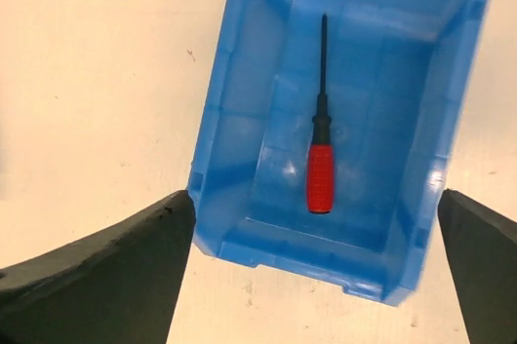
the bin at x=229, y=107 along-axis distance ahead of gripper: 114 millimetres.
